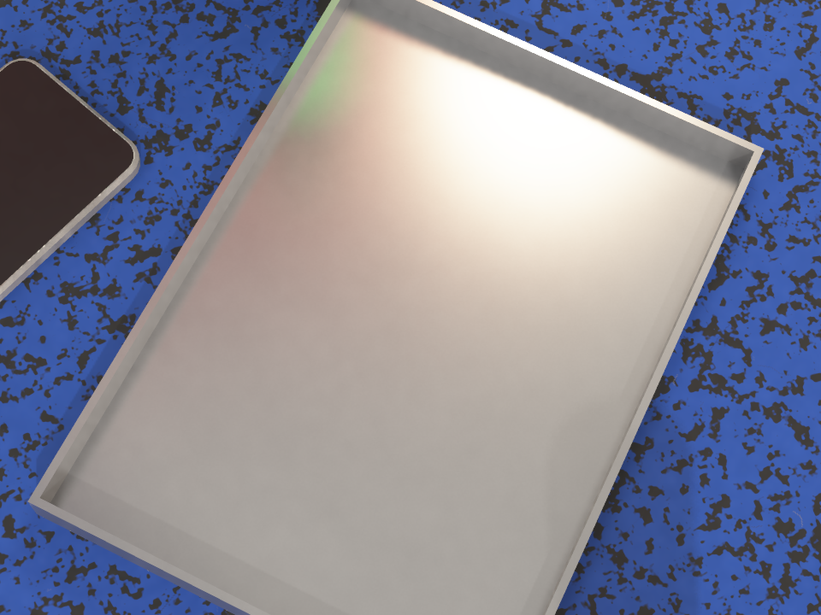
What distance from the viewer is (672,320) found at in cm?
59.6

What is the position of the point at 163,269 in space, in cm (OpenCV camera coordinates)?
(-9.8, -1.5, 59.5)

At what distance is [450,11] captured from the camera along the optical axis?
62.5cm

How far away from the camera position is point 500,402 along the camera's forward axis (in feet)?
1.901

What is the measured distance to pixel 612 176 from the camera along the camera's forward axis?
2.029 ft

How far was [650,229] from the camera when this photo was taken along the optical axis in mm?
610

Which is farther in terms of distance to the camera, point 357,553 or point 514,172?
point 514,172

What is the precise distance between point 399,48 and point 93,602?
0.260 metres

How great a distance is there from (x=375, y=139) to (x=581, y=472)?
0.161 meters

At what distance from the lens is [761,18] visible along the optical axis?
2.147 ft

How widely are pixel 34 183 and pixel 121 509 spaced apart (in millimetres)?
138

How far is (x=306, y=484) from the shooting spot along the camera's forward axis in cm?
56.3

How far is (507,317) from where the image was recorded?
593mm

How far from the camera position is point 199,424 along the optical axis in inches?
22.43

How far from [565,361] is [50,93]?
0.774 feet

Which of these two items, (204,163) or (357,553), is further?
(204,163)

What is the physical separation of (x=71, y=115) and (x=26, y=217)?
4.8 cm

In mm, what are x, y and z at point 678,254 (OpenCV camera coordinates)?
(108, -21, 607)

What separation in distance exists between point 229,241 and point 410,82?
104 millimetres

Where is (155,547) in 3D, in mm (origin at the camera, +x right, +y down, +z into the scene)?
(-94, 88, 551)
